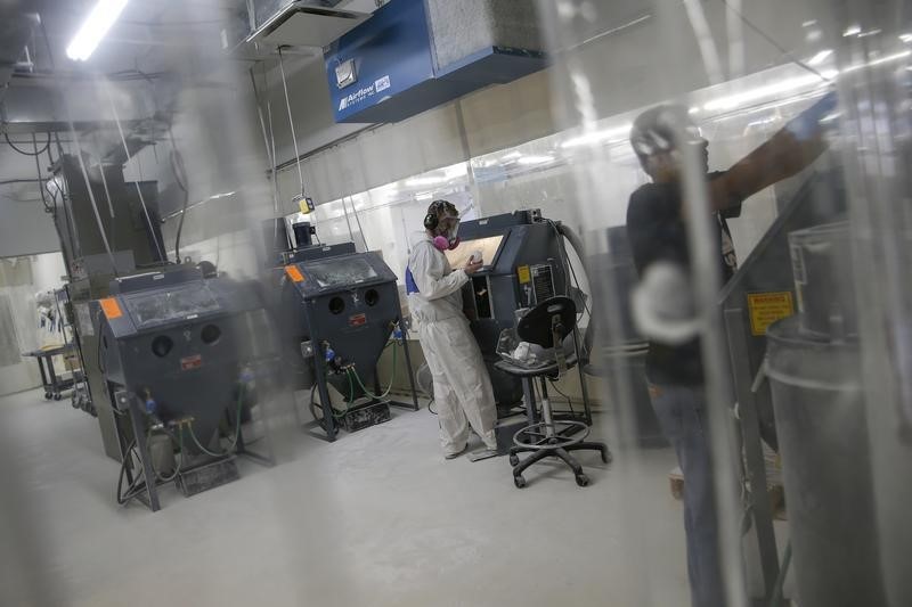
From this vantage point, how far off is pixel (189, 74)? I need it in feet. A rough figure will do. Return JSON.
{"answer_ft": 7}
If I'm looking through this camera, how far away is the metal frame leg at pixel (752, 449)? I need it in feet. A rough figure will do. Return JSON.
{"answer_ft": 7}
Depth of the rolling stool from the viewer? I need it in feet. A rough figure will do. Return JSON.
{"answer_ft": 15}
